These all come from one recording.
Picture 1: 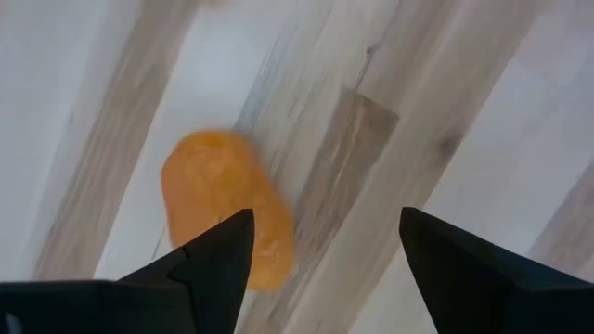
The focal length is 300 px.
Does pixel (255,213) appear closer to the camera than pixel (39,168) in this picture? yes
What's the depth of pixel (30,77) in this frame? about 6.6 in
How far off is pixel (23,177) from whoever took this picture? about 7.1 in
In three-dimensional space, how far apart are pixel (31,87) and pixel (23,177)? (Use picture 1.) about 2.1 in
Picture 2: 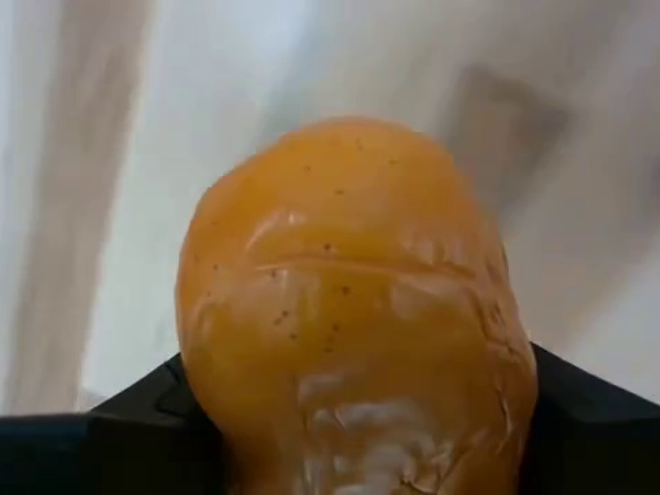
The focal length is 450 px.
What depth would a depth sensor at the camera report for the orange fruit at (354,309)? about 2.3 in
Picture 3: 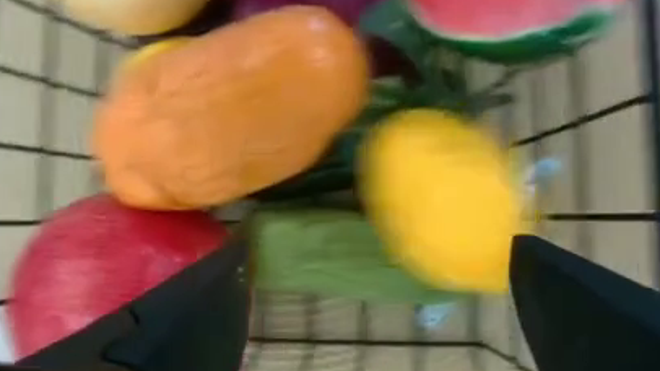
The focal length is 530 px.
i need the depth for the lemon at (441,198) about 6.7 in
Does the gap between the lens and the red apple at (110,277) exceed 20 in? no
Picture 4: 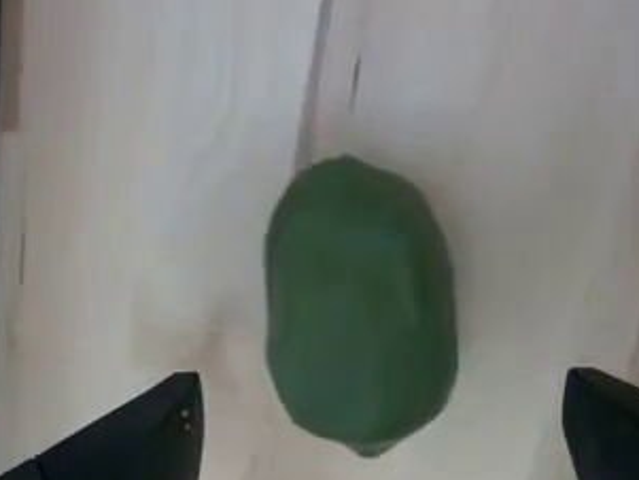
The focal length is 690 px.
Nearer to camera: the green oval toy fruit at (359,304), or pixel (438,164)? the green oval toy fruit at (359,304)
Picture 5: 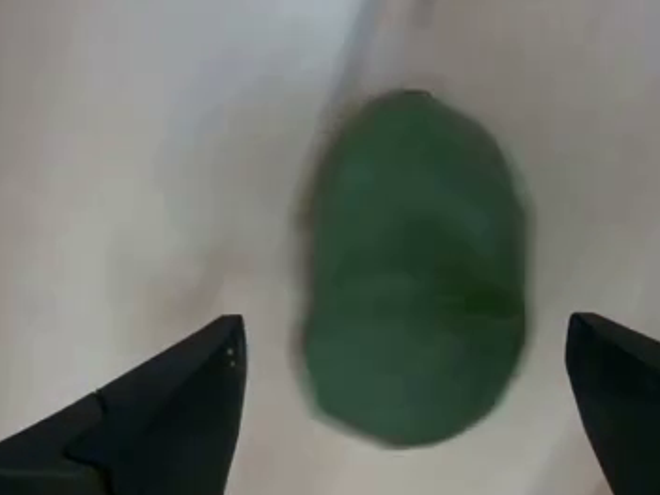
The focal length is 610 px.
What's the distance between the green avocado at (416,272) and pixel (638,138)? about 2.6 in
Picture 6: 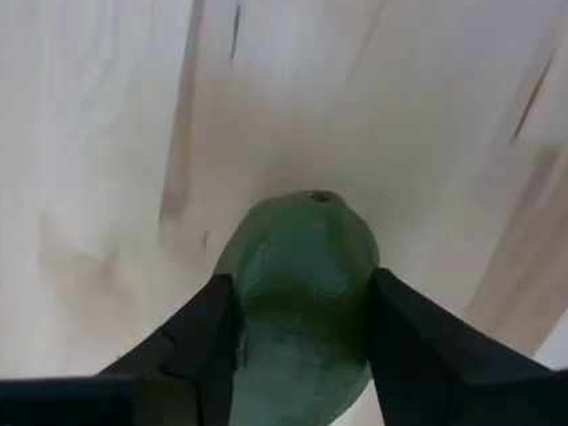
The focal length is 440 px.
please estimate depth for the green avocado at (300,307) about 3.7 in
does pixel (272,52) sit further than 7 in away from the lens no
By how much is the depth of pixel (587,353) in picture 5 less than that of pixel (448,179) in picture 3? 2.8 in
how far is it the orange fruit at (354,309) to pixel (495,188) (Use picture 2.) about 4.0 in
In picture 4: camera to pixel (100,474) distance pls about 2.8 in
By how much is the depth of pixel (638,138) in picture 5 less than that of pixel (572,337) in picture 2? 1.2 in
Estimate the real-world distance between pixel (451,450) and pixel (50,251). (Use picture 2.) about 6.7 in
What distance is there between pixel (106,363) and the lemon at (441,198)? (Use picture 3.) about 5.0 in
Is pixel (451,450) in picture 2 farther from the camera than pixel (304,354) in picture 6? no
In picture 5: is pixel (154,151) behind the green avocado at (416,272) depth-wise yes
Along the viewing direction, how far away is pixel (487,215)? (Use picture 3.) about 6.6 in
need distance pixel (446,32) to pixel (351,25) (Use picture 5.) about 0.8 in
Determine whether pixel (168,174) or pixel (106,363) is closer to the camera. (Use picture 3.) pixel (106,363)
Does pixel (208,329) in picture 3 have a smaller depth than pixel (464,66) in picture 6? yes
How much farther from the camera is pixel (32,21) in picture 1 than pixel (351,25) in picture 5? 1.1 in
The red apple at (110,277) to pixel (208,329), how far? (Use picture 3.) about 4.1 in
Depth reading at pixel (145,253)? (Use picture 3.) about 6.8 in
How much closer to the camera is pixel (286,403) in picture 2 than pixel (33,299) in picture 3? 4.4 in
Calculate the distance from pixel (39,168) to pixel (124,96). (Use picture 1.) about 2.7 in
